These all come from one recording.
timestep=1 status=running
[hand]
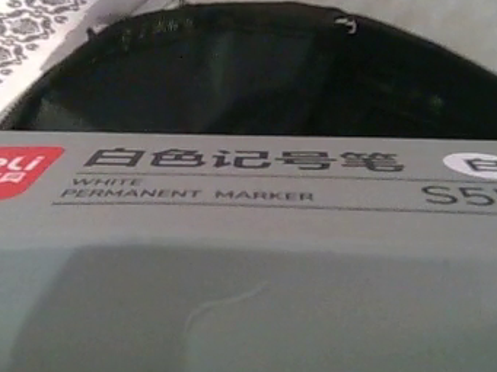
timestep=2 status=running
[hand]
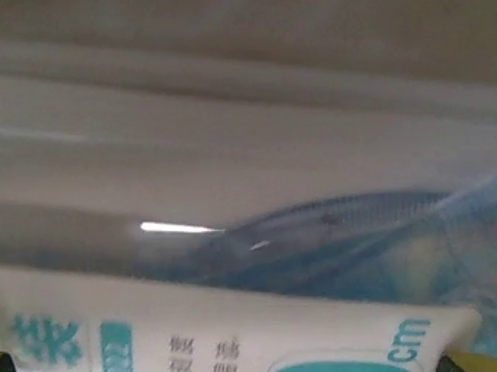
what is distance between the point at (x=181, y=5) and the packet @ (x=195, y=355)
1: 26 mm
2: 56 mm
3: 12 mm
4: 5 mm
2

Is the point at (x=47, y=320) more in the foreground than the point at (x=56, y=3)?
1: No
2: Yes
1

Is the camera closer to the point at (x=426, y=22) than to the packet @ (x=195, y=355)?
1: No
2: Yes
2

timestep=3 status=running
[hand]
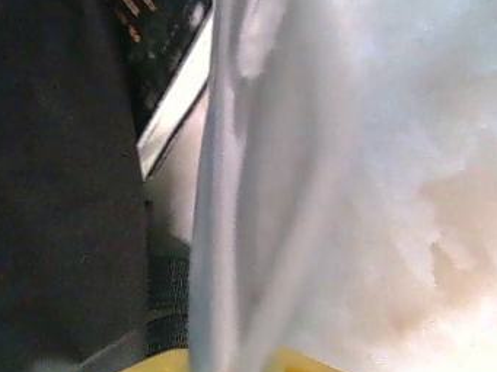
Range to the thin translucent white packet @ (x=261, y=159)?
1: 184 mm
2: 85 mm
1

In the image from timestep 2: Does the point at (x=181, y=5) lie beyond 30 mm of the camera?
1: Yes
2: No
1

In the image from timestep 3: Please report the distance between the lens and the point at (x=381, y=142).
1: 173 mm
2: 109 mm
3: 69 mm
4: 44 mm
1

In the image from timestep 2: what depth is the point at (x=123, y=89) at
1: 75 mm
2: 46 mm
1

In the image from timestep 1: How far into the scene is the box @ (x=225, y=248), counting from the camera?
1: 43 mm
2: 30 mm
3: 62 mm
3

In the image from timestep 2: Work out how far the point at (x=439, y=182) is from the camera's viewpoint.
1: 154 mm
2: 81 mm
2

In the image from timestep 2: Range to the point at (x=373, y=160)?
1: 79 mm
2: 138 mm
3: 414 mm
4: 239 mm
1

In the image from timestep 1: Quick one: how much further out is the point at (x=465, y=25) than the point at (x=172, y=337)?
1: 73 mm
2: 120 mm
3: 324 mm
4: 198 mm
3

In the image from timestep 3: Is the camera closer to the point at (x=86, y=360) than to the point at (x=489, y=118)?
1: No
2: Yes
1

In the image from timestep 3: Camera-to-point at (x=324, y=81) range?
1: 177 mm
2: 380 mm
1

